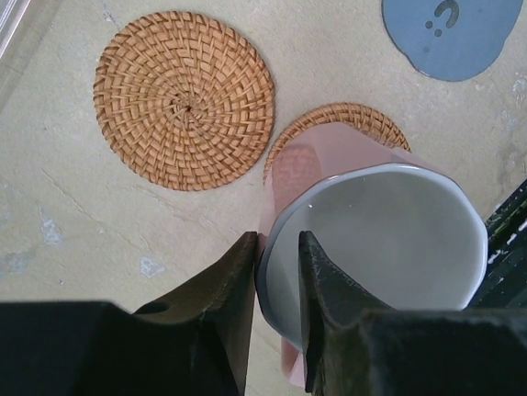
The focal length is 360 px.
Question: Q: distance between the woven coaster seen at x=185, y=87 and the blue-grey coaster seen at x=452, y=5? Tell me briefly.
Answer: Somewhere around 16.5 cm.

